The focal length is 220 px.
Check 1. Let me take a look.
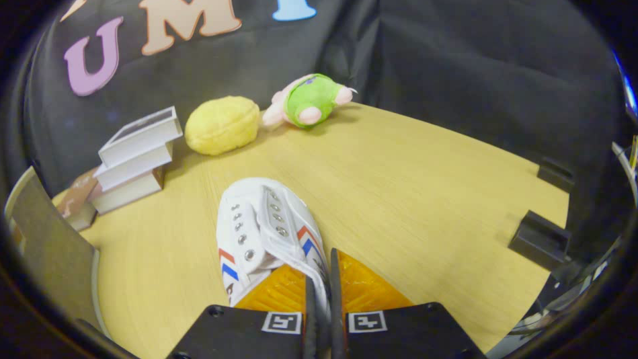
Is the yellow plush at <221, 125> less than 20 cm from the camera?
nope
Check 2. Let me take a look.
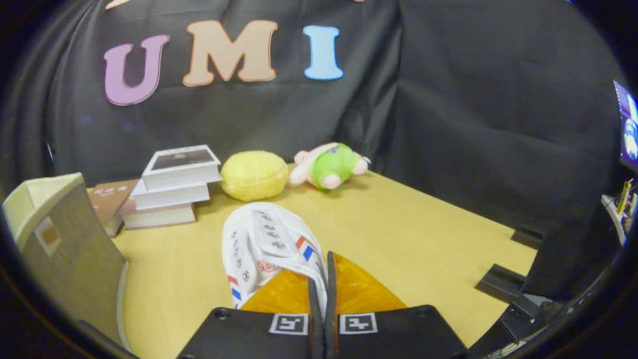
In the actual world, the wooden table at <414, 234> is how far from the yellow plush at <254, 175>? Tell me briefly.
Approximately 37.7 cm.
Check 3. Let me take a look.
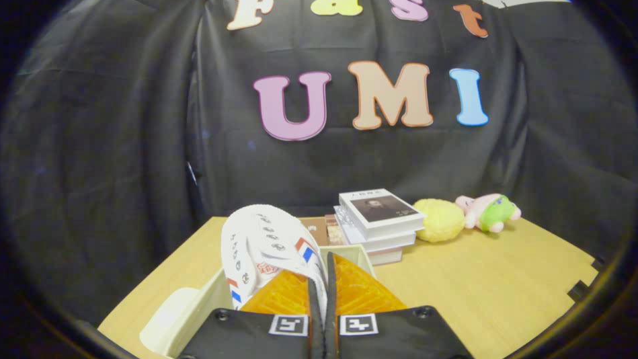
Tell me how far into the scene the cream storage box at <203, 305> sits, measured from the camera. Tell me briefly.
Somewhere near 18.9 cm.
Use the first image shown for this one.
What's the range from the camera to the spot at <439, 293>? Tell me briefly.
Around 14.4 cm.
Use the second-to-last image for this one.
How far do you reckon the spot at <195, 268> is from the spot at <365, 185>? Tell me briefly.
Approximately 47.3 cm.
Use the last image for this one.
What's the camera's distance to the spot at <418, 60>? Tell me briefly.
It's 81.8 cm away.
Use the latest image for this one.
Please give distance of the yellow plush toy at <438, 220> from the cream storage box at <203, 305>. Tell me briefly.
About 59.5 cm, straight-line.
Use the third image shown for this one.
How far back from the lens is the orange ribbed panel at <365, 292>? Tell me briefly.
Around 9.3 cm.
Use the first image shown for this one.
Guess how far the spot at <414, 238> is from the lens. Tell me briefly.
The depth is 20.4 cm.
